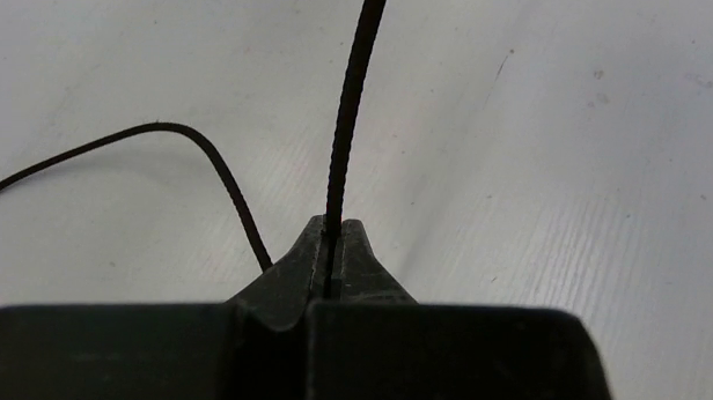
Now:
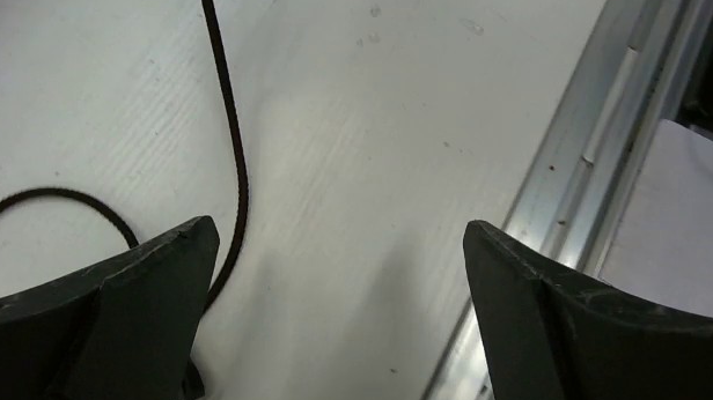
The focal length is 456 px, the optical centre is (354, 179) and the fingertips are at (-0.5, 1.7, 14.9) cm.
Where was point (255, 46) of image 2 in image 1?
[481, 119]
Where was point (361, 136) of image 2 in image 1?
[614, 195]
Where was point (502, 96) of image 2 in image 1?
out of view
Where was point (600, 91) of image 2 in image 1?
out of view
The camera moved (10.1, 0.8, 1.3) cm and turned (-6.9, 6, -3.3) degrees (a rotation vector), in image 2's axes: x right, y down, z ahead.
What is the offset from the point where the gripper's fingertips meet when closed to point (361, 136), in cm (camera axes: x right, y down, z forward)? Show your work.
In image 1: (614, 195)
Lens distortion: small
With the camera's turn undone = (614, 195) rotated by (6.9, -6, 3.3) degrees = (555, 153)
Parallax in x = 555 - 361 = 194 px
Pixels from centre = 555 - 354 = 201 px
Depth = (focal length × move right - pixels from centre × move ahead) / parallax = (456 × 10.1 - 201 × 1.3) / 194 = (4605.6 - 261.3) / 194 = 4344.3 / 194 = 22.4 cm
Right of the camera = (x - centre x) × depth / focal length = (361 - 354) × 22.4 / 456 = 0.3 cm
Down from the camera = (y - centre y) × depth / focal length = (136 - 179) × 22.4 / 456 = -2.1 cm
Offset = (right, down, depth) - fingertips = (0.3, -2.1, 22.4) - (-0.5, 1.7, 14.9) = (0.8, -3.8, 7.5) cm
Between the fingers? no
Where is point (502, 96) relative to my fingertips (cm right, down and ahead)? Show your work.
In image 1: out of view, so can't triangulate
Estimated depth ≈ 22.9 cm
Right of the camera = (x - centre x) × depth / focal length = (502 - 354) × 22.9 / 456 = 7.4 cm
Down from the camera = (y - centre y) × depth / focal length = (96 - 179) × 22.9 / 456 = -4.2 cm
Offset = (right, down, depth) - fingertips = (7.4, -4.2, 22.9) - (-0.5, 1.7, 14.9) = (7.9, -5.9, 8.0) cm
Between the fingers? no
